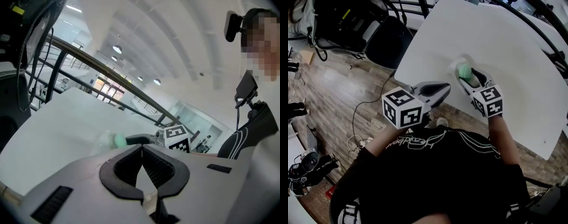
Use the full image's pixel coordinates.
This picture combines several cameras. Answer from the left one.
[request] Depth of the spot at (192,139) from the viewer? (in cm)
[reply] Its depth is about 312.0 cm.
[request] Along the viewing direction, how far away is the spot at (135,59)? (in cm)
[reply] The spot at (135,59) sits about 556.0 cm away.
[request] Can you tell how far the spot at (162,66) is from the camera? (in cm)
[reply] Its depth is about 480.0 cm.
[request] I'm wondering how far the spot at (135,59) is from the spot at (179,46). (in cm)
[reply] I'd say 413.7 cm.
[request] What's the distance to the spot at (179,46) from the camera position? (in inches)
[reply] It's about 97.8 in away.
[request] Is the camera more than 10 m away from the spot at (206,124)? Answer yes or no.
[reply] no
